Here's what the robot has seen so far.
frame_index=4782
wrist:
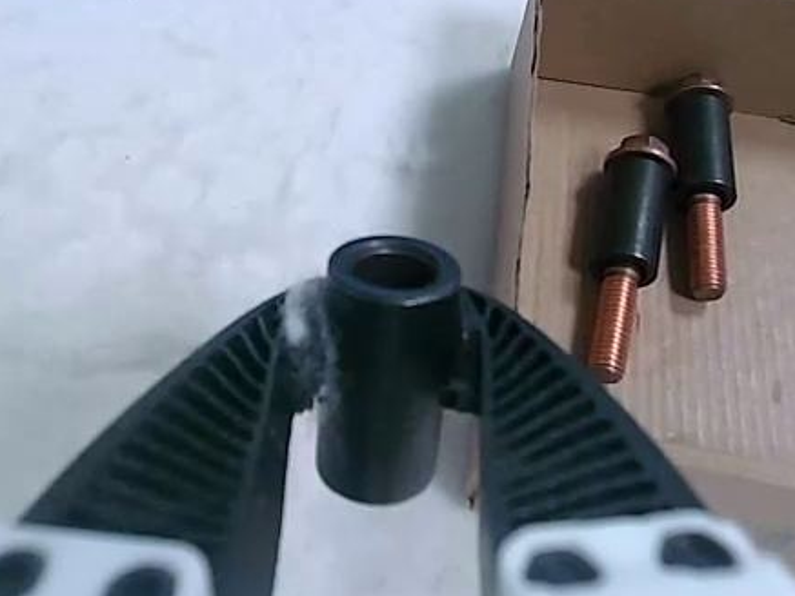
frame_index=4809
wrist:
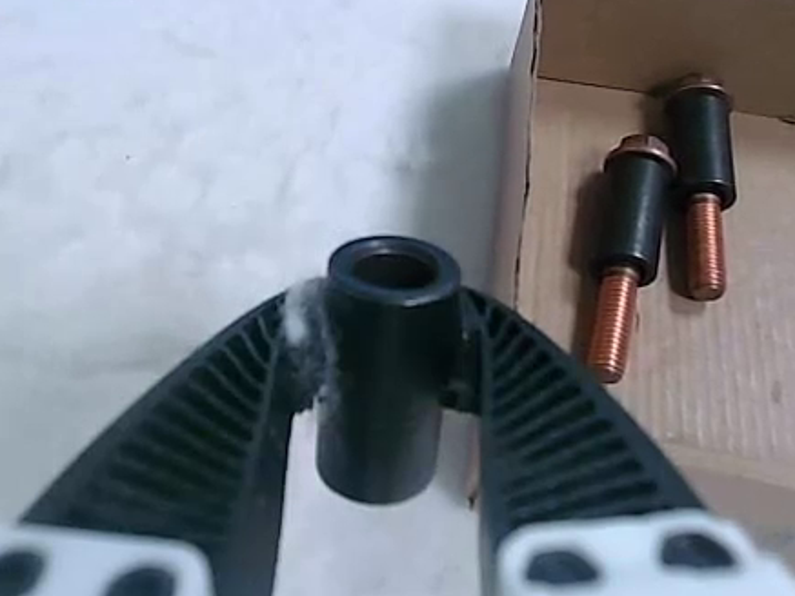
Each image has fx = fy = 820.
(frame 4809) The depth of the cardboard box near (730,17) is 239 millimeters.
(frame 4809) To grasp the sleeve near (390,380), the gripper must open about 20 millimeters.
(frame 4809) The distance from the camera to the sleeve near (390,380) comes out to 118 millimeters.
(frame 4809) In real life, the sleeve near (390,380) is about 41 millimeters long.
